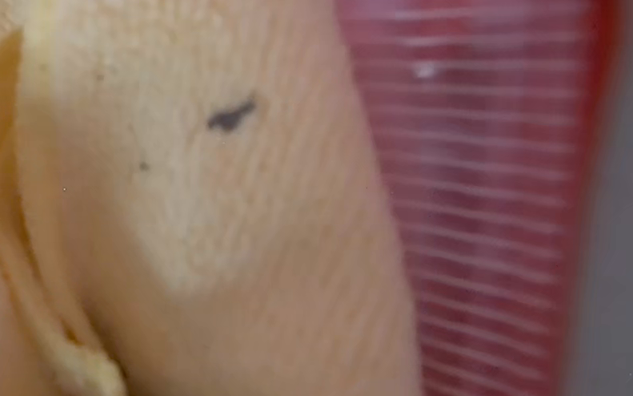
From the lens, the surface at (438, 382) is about 4 inches away.
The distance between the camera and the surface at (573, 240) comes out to 3 inches.
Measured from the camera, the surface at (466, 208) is 3 inches away.
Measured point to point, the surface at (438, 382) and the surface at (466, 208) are 1 inch apart.
